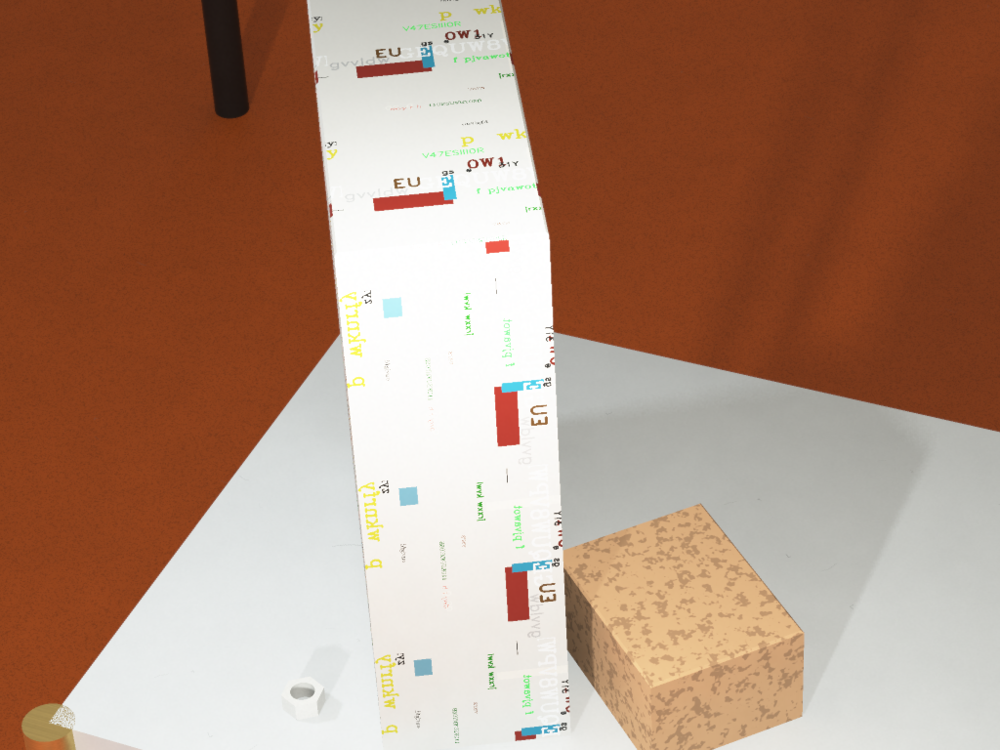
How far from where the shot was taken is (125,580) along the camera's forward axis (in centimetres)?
200.7

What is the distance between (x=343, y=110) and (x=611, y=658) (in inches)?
8.05

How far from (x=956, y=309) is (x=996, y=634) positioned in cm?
118.2

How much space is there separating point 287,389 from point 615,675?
1.182 metres

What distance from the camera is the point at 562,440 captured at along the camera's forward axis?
1.127 metres

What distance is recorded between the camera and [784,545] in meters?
1.076

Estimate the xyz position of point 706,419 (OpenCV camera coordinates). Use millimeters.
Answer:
(78, 17, 1133)

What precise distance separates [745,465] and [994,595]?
11.1 centimetres

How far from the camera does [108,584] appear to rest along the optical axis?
2.005 metres

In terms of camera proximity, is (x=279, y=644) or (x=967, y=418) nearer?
(x=279, y=644)

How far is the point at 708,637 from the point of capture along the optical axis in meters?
0.983

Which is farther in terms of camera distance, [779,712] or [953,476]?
[953,476]

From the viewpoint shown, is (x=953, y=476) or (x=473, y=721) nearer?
(x=473, y=721)

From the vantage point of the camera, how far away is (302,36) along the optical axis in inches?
99.69

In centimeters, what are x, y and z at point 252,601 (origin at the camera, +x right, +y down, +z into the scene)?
(-8.7, 8.0, 106.6)

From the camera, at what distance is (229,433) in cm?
212.4

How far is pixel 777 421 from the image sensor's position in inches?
44.51

